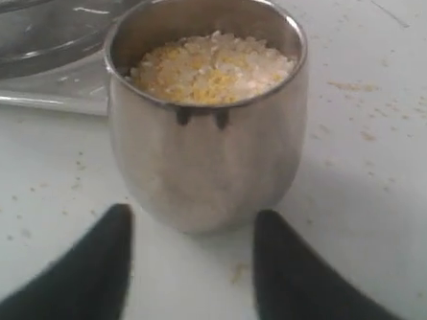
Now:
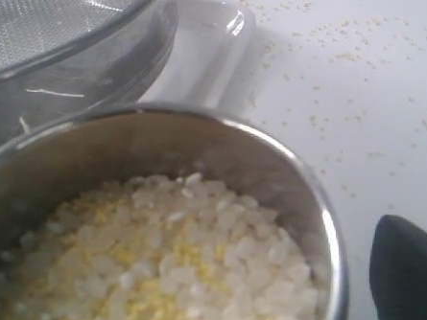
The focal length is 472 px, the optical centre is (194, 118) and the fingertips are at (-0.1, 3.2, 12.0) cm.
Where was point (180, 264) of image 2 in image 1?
[225, 63]
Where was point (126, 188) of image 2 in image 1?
[178, 43]
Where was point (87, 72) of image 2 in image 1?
out of view
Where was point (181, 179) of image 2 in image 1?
[208, 36]
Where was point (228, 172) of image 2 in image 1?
[234, 28]
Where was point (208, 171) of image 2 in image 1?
[222, 30]
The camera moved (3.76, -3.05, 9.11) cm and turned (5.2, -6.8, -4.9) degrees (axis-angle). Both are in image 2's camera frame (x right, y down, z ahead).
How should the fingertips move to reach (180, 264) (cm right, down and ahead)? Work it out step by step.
Same point in image 1: (225, 63)
Lens distortion: small
With the camera's turn undone = (225, 63) rotated by (-5.2, 6.8, 4.9) degrees = (284, 111)
Parallax in y = 111 - 264 = -153 px
Pixels from centre = 111 - 118 = -7 px
Depth = (focal length * move down - pixels from centre * move ahead) / parallax = (472 * (-3.05) - (-7) * 9.11) / (-153) = (-1439.6 - (-63.77)) / (-153) = -1375.83 / (-153) = 9.0 cm
Right of the camera = (x - centre x) * depth / focal length = (180 - 194) * 9.0 / 472 = -0.3 cm
Down from the camera = (y - centre y) * depth / focal length = (264 - 118) * 9.0 / 472 = 2.8 cm
From the fingertips = (right, down, depth) - fingertips = (-0.3, 2.8, 9.0) - (-0.1, 3.2, 12.0) = (-0.2, -0.4, -3.0) cm
Between the fingers? maybe
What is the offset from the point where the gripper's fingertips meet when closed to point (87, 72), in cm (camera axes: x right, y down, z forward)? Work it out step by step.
Same point in image 1: out of view, so can't triangulate
Depth by eye ~ 18.6 cm
Right of the camera = (x - centre x) * depth / focal length = (87 - 194) * 18.6 / 472 = -4.2 cm
Down from the camera = (y - centre y) * depth / focal length = (72 - 118) * 18.6 / 472 = -1.8 cm
From the fingertips = (right, down, depth) - fingertips = (-4.2, -1.8, 18.6) - (-0.1, 3.2, 12.0) = (-4.1, -5.0, 6.6) cm
Between the fingers? no
